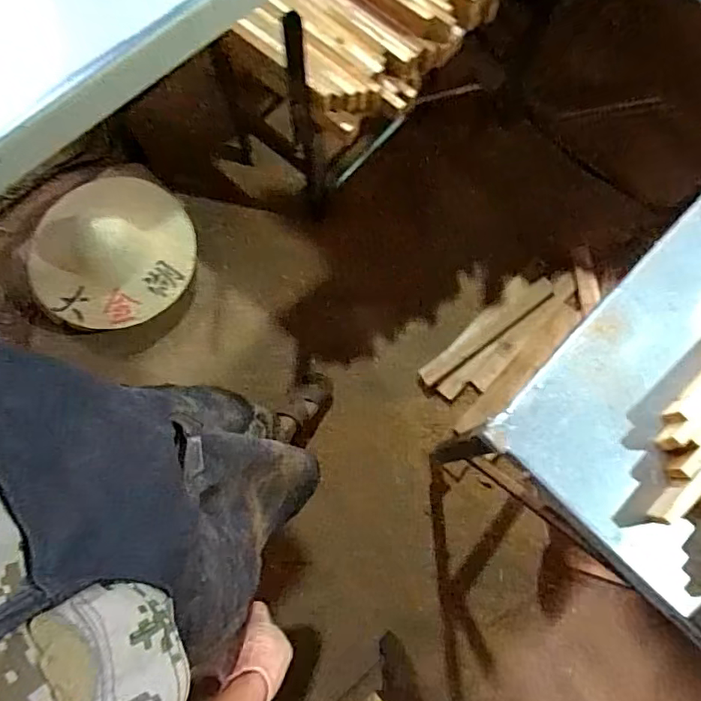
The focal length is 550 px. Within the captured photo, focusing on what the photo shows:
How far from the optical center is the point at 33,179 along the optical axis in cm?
156.8

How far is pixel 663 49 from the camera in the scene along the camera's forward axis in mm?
1641

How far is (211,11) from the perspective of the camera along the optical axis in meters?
0.668

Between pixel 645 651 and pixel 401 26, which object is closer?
pixel 401 26

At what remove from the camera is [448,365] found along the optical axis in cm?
149.2

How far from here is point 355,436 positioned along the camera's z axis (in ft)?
4.856

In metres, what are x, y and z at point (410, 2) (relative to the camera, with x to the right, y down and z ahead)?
(0.118, -0.690, 1.092)

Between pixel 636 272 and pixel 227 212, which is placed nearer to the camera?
pixel 636 272

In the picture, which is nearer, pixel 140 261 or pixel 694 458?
pixel 694 458

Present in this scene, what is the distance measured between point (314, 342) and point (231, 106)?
724 mm

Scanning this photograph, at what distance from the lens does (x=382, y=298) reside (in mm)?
1561

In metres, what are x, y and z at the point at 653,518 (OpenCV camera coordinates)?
(0.438, 0.243, 0.797)

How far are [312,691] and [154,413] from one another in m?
1.141

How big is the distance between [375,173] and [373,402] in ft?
2.177

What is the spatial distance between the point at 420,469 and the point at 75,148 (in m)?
1.302

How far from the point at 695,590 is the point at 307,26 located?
47.23 inches

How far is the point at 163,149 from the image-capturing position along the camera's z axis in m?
1.585

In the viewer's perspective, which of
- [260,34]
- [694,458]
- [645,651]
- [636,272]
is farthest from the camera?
[645,651]

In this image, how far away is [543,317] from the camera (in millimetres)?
1522

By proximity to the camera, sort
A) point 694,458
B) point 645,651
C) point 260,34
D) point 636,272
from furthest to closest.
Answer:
point 645,651
point 260,34
point 636,272
point 694,458

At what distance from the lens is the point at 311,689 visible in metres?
1.322

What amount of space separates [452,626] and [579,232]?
3.622ft

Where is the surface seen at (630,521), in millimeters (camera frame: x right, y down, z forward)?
(410, 250, 807)
